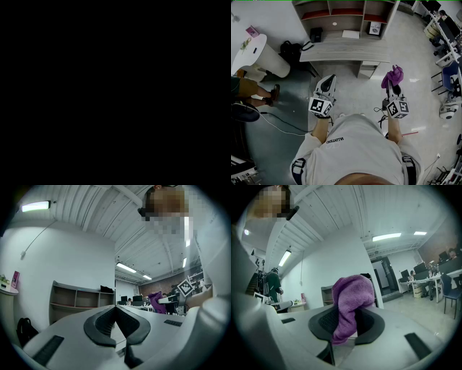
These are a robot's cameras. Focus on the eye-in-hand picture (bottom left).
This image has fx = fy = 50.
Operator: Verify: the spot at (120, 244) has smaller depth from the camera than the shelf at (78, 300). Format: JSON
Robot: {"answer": false}
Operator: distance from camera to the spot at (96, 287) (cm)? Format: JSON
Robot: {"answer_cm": 88.2}
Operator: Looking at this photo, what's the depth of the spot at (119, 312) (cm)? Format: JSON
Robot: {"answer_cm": 9.4}
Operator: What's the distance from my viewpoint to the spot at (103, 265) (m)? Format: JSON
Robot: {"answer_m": 1.108}
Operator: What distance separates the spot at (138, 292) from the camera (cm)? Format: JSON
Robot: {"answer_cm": 518.2}
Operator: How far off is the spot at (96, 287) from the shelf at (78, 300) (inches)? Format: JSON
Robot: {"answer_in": 13.7}
